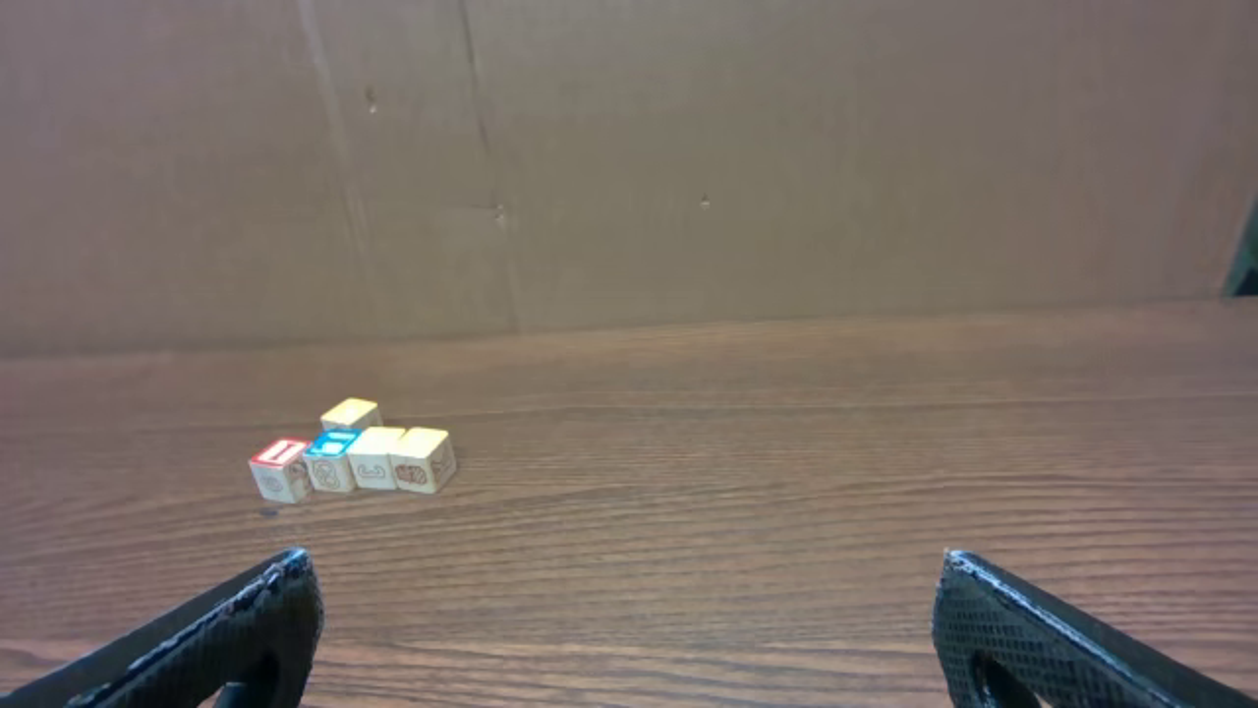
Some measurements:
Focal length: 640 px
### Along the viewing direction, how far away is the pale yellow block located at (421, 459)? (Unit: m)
0.41 meters.

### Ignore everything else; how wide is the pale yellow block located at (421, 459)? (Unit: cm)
4 centimeters.

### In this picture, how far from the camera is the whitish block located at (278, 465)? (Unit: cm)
41 centimeters.

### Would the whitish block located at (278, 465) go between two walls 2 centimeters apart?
No.

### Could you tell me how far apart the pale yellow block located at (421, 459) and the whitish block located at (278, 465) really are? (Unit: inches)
4 inches.

